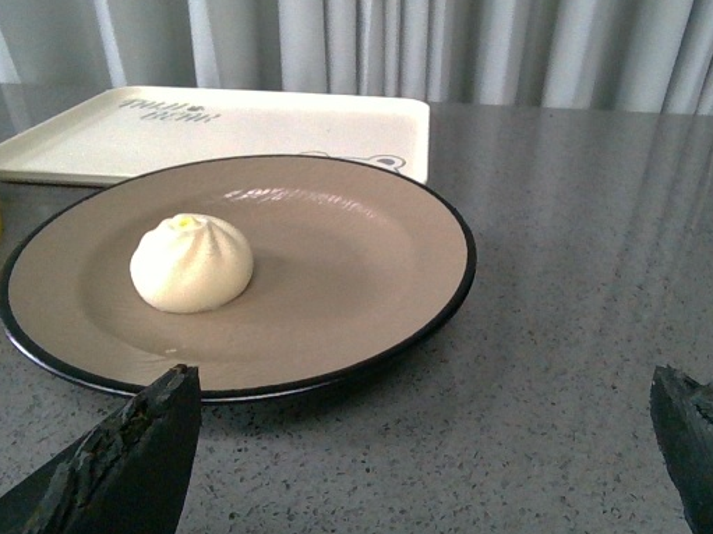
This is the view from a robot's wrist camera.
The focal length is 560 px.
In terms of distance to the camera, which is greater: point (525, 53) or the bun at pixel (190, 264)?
Point (525, 53)
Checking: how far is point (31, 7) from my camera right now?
Roughly 71.7 cm
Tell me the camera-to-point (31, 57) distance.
Roughly 74.3 cm
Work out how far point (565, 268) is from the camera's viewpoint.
Roughly 35.3 cm
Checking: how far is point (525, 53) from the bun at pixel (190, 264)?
Roughly 56.9 cm
